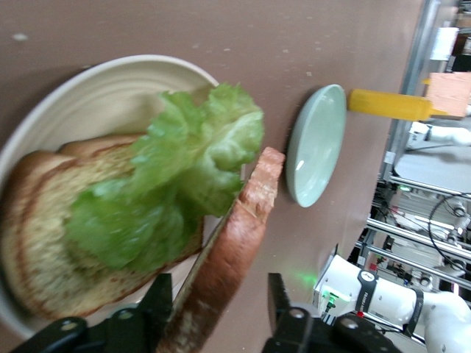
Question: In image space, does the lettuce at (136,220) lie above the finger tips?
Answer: Yes.

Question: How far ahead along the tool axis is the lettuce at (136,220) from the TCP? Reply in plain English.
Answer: Around 8 millimetres to go.

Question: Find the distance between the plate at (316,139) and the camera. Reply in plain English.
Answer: It's roughly 501 millimetres from the lens.

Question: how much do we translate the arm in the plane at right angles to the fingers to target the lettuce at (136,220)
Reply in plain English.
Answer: I'd say 50 millimetres to the left and 37 millimetres up.

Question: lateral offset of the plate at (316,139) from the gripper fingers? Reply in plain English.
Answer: It comes to 148 millimetres to the right.

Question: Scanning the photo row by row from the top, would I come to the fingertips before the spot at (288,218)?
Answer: No.

